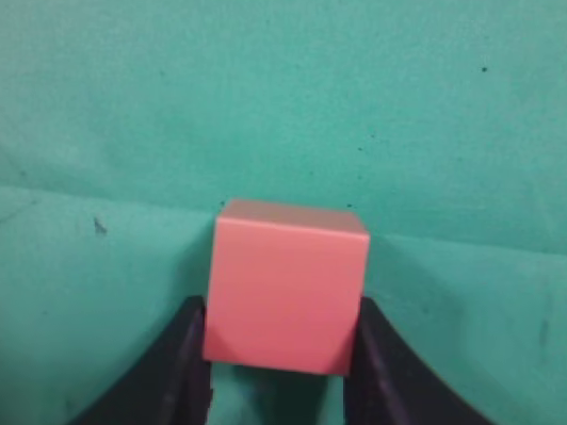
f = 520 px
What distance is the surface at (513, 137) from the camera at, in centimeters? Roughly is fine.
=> Estimated at 14 cm.
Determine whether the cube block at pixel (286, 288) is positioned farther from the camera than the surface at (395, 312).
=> no
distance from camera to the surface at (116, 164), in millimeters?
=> Looks like 140 mm.
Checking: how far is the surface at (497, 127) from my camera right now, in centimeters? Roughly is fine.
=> 14 cm.
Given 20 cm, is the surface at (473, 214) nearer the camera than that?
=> yes
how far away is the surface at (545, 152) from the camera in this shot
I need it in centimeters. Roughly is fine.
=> Its depth is about 15 cm.
